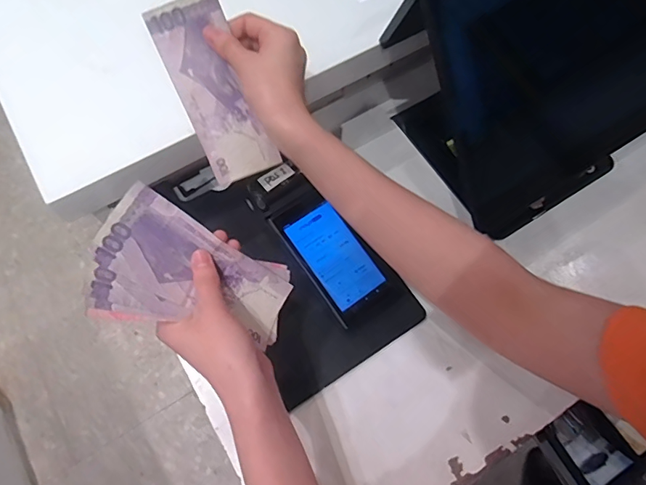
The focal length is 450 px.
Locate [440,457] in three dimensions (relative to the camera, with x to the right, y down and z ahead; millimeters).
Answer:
(119, 219, 461)

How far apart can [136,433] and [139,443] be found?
0.101 ft

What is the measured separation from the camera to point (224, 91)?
15.68 inches

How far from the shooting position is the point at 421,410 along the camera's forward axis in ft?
1.574

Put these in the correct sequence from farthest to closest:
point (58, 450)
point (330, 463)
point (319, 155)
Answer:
point (58, 450) → point (330, 463) → point (319, 155)

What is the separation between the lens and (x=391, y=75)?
0.649 m

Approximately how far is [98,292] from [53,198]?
0.168 metres

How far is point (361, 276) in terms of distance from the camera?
50.4cm

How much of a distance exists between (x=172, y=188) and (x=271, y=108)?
0.251 meters

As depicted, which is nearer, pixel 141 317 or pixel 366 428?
pixel 141 317

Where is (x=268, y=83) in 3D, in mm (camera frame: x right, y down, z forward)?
(-44, -129, 366)

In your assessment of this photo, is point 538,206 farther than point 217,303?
Yes

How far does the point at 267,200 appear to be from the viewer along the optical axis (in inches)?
20.18

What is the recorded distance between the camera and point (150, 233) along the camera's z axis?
34.0 centimetres

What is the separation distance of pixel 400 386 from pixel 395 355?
0.033 m

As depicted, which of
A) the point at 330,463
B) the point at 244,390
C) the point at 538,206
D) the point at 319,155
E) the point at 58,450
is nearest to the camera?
the point at 244,390

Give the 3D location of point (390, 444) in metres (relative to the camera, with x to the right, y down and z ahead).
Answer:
(0.069, 0.208, 0.466)

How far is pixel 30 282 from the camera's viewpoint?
1.395 meters

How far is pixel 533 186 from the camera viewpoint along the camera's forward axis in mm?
571

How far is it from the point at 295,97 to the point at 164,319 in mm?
203

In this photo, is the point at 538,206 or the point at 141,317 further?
the point at 538,206

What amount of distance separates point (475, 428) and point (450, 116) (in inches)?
14.23

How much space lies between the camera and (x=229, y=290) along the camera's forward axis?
14.88 inches
